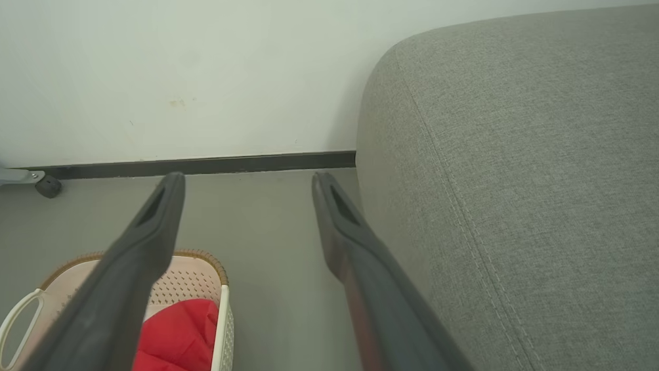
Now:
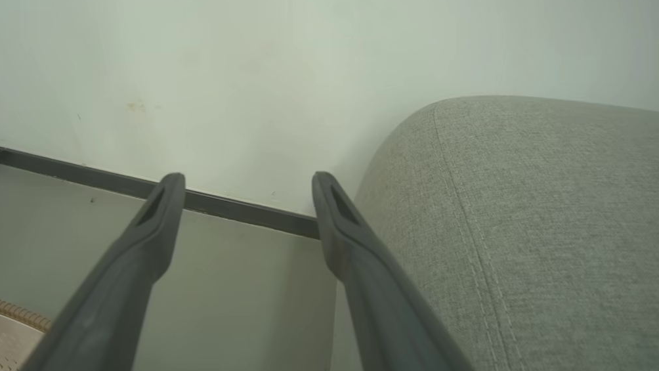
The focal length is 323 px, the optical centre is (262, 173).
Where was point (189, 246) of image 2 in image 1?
[243, 197]
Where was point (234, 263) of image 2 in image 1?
[281, 200]
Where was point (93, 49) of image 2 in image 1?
[136, 67]
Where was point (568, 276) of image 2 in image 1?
[465, 118]
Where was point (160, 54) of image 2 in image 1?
[190, 58]
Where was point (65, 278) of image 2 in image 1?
hidden
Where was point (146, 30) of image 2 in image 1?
[176, 42]
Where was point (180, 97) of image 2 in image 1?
[211, 86]
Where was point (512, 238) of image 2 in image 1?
[442, 109]
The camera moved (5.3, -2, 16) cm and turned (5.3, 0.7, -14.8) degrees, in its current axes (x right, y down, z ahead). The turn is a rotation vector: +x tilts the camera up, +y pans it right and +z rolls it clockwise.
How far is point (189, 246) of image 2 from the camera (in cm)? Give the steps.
Match in image 1: (243, 197)
Lens distortion: small
Without the rotation = (243, 197) rotated by (-5.3, -0.7, 14.8) degrees = (229, 221)
Disparity in x = 229 − 189 = 40 px
Pixels from centre = 229 − 262 = -33 px
Depth = (focal length × move right − pixels from centre × move ahead) ÷ disparity = (323 × 5.3 − (-33) × 16) ÷ 40 = (1711.9 − (-528)) ÷ 40 = 2239.9 ÷ 40 = 56.0 cm
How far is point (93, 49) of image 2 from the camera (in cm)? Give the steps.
Match in image 1: (136, 67)
Lens distortion: small
Without the rotation = (136, 67) rotated by (-5.3, -0.7, 14.8) degrees = (162, 70)
Disparity in x = 162 − 93 = 69 px
Pixels from centre = 162 − 262 = -100 px
Depth = (focal length × move right − pixels from centre × move ahead) ÷ disparity = (323 × 5.3 − (-100) × 16) ÷ 69 = (1711.9 − (-1600)) ÷ 69 = 3311.9 ÷ 69 = 48.0 cm
